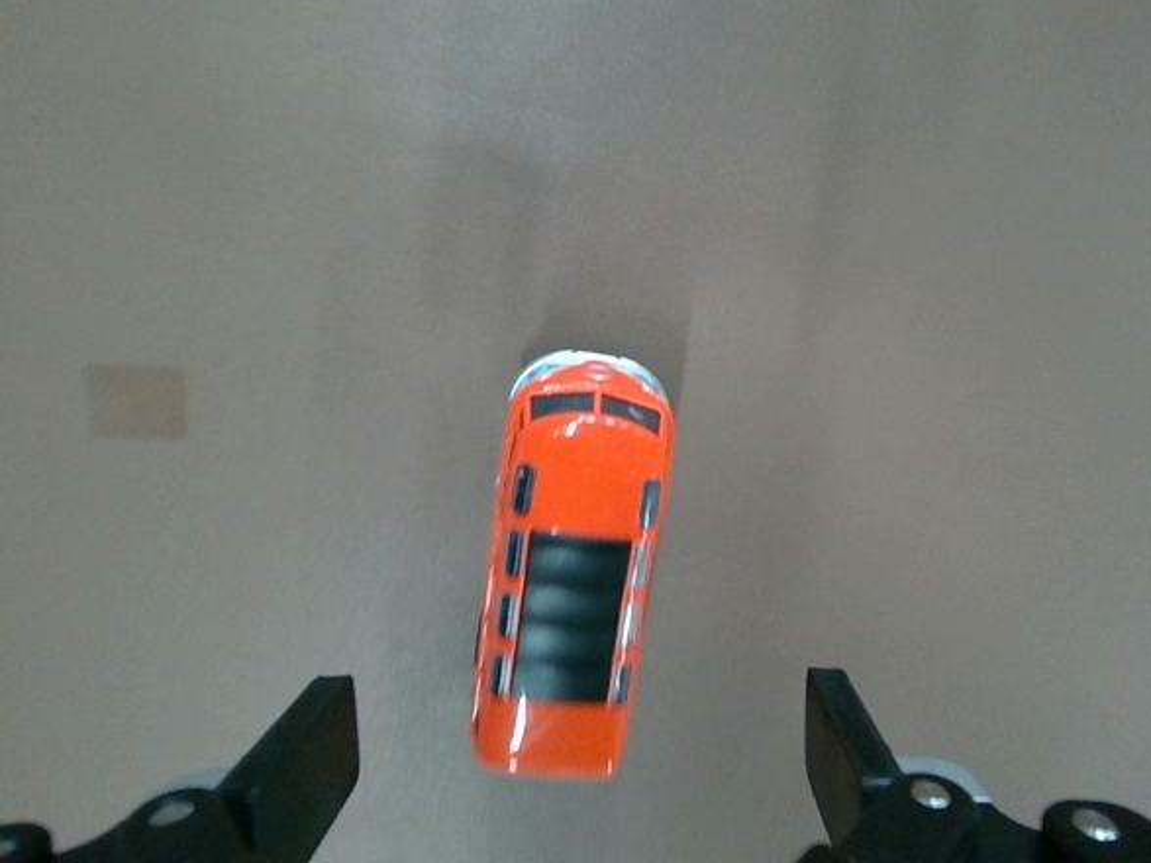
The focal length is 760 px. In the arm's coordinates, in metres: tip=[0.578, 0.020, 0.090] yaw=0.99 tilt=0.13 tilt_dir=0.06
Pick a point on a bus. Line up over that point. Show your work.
Bus: at (571, 581)
Spot straight below the gripper: (582, 593)
Offset right in the image: about -0.004 m
Offset up in the image: about 0.004 m
Image right, in the arm's axes = (cos(yaw), sin(yaw)) = (cos(0.99), sin(0.99)) = (0.549, 0.836)
Image up, in the arm's axes = (-sin(yaw), cos(yaw)) = (-0.836, 0.549)
Move = offset right * image right + offset up * image up = -0.004 * (0.549, 0.836) + 0.004 * (-0.836, 0.549) = (-0.006, -0.001) m
Goal = tip + move = (0.578, 0.020) + (-0.006, -0.001) = (0.572, 0.019) m
Length of the move = sqrt((-0.006)^2 + (-0.001)^2) = 0.006 m
Lined up to begin with (within 0.02 m)? 0.006 < 0.02, so yes
